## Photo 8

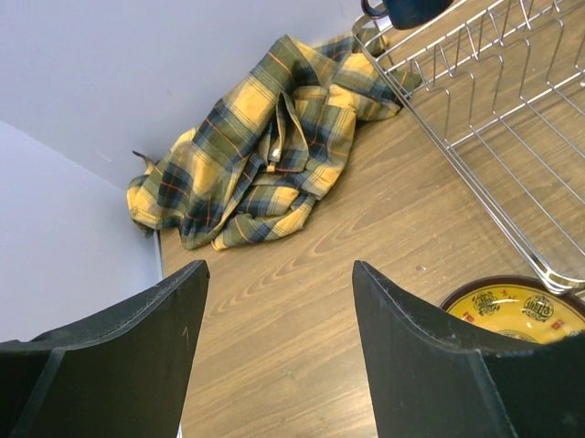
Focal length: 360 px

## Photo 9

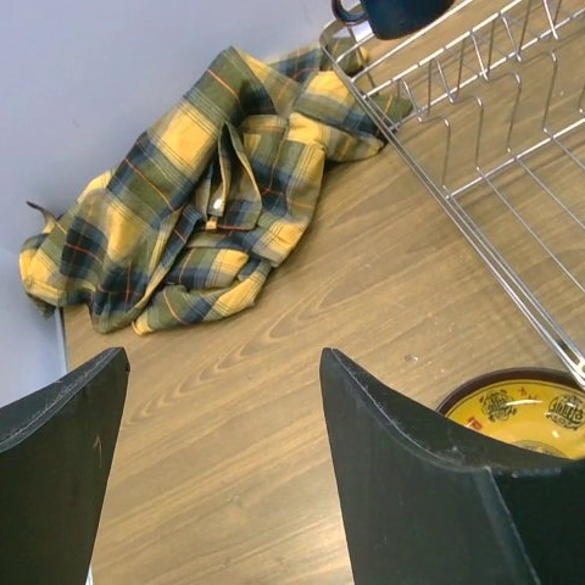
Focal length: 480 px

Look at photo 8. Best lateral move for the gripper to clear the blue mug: left.
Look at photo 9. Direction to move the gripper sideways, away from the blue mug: left.
